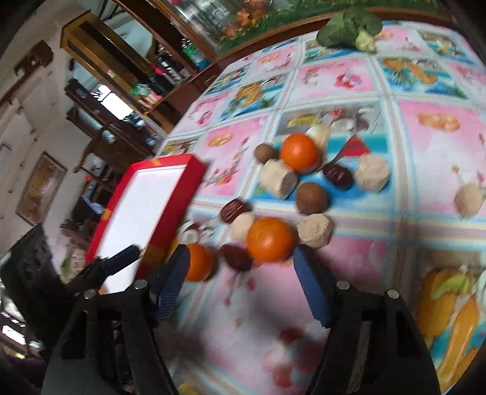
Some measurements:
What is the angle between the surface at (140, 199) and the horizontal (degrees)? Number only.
3
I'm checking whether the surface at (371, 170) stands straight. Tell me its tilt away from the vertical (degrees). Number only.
81
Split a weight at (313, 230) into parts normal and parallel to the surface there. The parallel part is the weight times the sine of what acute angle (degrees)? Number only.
6
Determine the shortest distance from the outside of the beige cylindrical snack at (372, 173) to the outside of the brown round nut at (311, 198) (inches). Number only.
1
